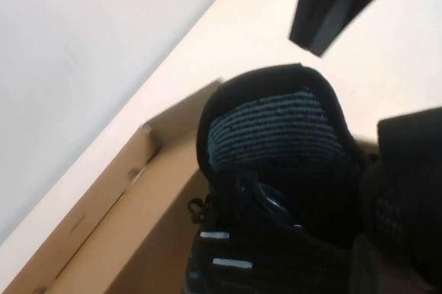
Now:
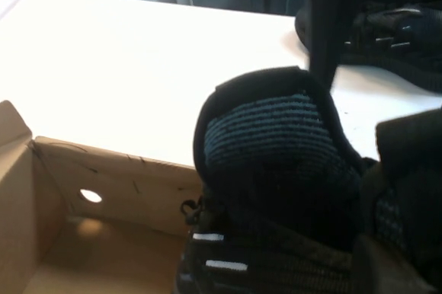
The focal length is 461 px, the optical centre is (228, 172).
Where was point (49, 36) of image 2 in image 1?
[245, 27]
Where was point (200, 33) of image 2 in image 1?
[393, 13]
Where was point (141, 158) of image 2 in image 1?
hidden
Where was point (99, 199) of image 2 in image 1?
hidden
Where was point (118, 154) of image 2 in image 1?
hidden
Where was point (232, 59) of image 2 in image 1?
[427, 38]
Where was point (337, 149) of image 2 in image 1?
moved
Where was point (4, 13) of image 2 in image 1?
[206, 8]
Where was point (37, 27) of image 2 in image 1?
[235, 20]
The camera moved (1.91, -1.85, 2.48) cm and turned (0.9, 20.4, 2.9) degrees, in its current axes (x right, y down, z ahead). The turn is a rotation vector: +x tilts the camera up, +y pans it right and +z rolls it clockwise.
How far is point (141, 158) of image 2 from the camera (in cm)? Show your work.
In image 1: hidden, so can't triangulate
Estimated depth ~ 43.0 cm
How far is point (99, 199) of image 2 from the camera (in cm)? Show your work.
In image 1: hidden, so can't triangulate
Estimated depth ~ 51.4 cm
